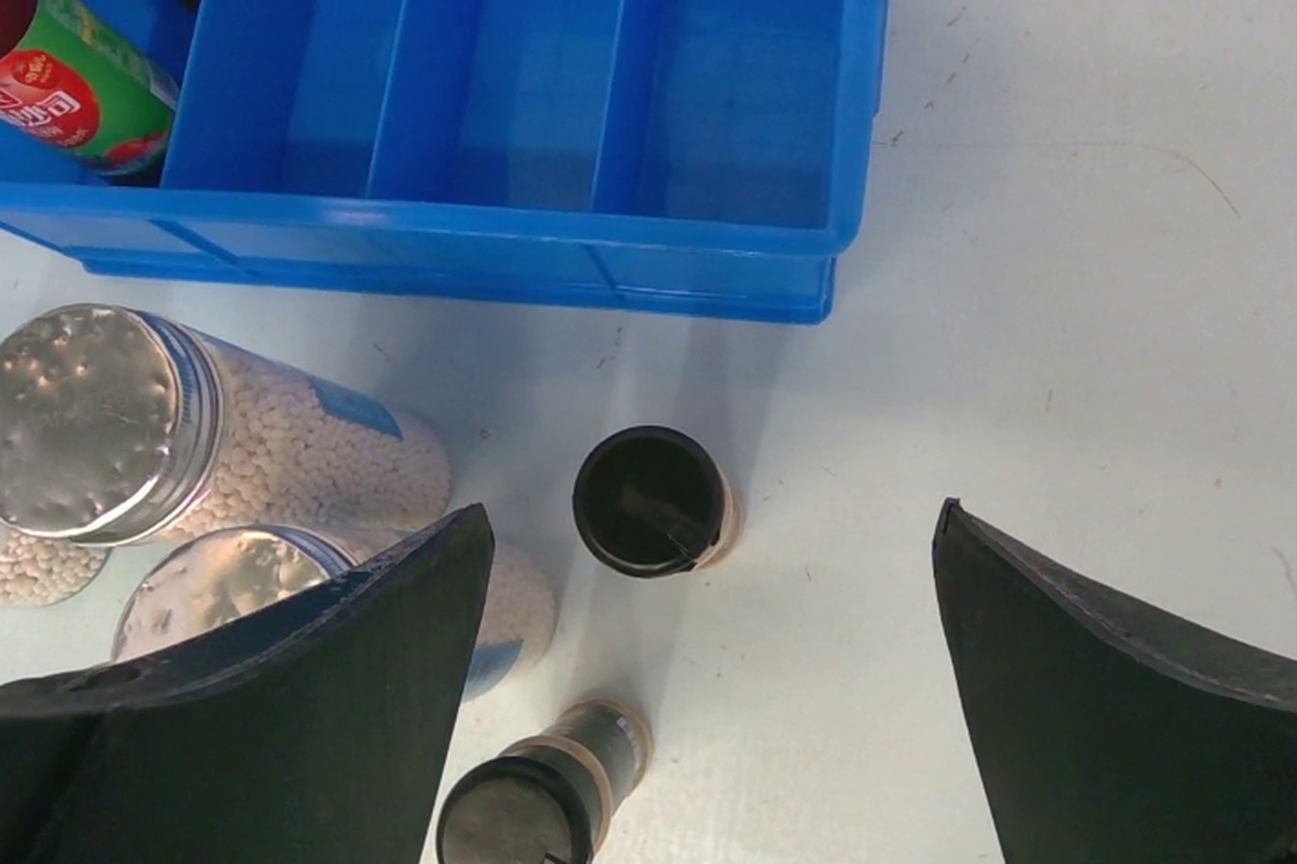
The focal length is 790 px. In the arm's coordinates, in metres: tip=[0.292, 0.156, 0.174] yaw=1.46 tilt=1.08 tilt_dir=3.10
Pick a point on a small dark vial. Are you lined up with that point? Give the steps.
Small dark vial: at (651, 499)
Going straight down, the gripper lands at: (761, 555)
Error right in the picture: about -0.022 m
Error up in the picture: about 0.012 m
Picture right, in the arm's axes = (cos(yaw), sin(yaw)) = (cos(1.46), sin(1.46)) = (0.111, 0.994)
Picture up, in the arm's axes = (-sin(yaw), cos(yaw)) = (-0.994, 0.111)
Move = error right * picture right + error up * picture up = -0.022 * (0.111, 0.994) + 0.012 * (-0.994, 0.111) = (-0.014, -0.021) m
Goal = tip + move = (0.292, 0.156) + (-0.014, -0.021) = (0.278, 0.135) m
Distance to move = sqrt((-0.014)^2 + (-0.021)^2) = 0.025 m
Lined up (within 0.02 m)? 0.025 >= 0.02, so no
